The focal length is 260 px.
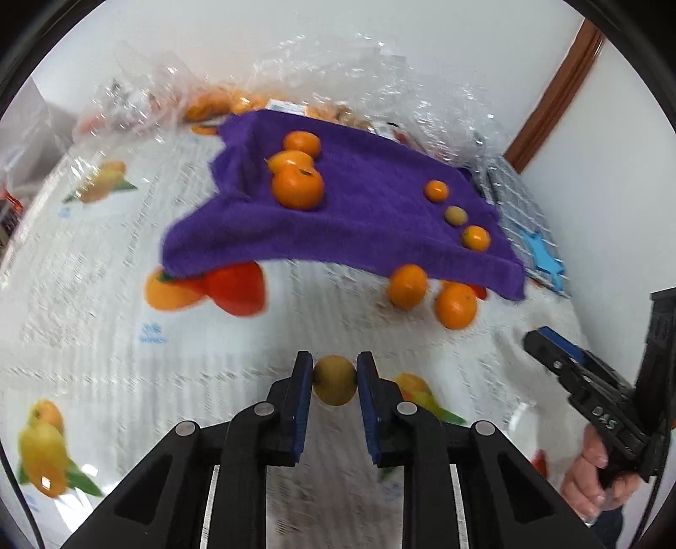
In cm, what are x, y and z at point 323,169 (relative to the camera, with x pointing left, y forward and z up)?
(1.1, 27.0, 13.9)

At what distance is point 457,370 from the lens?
7.44 inches

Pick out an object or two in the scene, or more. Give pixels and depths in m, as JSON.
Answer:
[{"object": "small yellowish fruit", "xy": [333, 380], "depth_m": 0.110}, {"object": "purple towel", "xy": [371, 210], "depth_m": 0.255}]

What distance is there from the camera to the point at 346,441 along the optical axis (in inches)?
5.20

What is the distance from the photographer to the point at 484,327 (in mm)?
230

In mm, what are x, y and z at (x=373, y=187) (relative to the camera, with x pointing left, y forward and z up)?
(-47, 285, 124)

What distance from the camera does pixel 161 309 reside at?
0.441 feet

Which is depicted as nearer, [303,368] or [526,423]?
[303,368]

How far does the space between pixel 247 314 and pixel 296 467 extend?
3.76 inches

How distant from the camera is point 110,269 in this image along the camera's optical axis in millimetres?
132

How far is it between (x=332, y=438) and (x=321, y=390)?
43 mm

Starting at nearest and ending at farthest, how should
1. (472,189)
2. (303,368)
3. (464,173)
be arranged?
1. (303,368)
2. (472,189)
3. (464,173)

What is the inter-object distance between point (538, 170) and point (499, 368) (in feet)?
2.183

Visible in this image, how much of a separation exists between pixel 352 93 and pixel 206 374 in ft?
1.454

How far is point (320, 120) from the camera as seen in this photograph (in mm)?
283

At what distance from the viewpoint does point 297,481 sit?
0.360ft

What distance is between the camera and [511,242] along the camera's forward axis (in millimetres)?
327

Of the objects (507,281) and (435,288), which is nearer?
(435,288)
